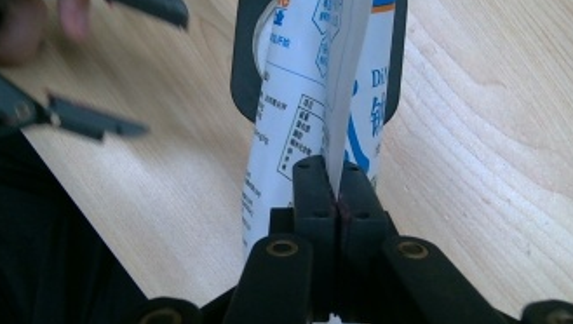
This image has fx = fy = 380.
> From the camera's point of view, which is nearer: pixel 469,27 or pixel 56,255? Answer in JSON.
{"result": "pixel 469,27"}
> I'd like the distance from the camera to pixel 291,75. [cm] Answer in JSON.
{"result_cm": 13.1}
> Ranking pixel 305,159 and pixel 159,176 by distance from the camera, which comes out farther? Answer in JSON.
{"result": "pixel 159,176"}
